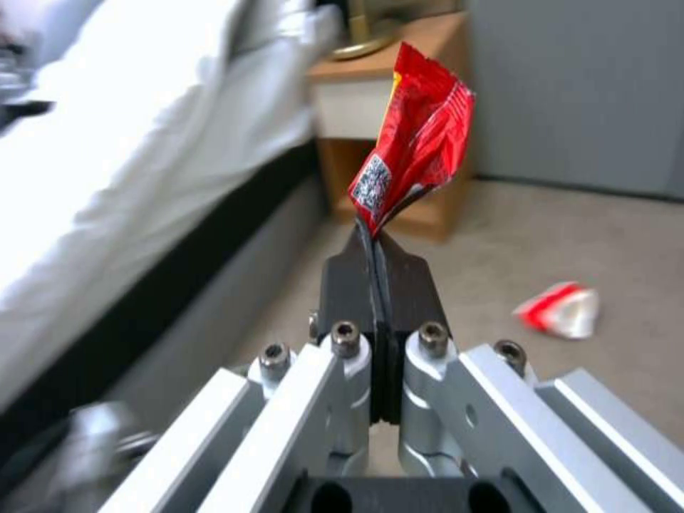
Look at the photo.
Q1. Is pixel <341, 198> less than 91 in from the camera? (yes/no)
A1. Yes.

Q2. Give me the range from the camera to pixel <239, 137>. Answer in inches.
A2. That's 35.4 in.

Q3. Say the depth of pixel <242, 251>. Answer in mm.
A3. Roughly 994 mm.

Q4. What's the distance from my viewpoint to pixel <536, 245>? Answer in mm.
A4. 942 mm from the camera.

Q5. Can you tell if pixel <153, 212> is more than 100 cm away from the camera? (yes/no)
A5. No.

